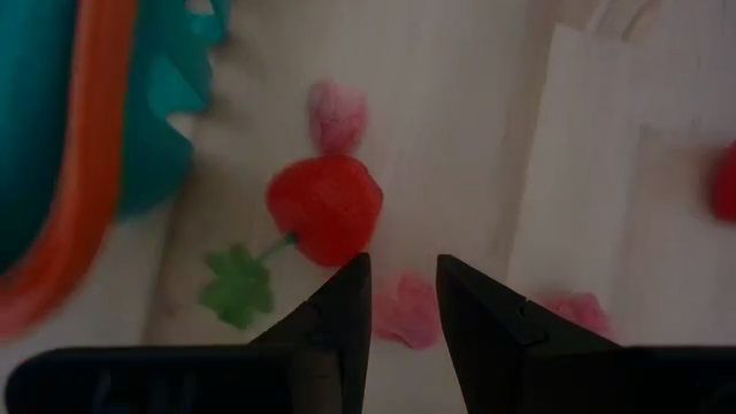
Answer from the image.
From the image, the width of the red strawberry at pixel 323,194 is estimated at 4cm.
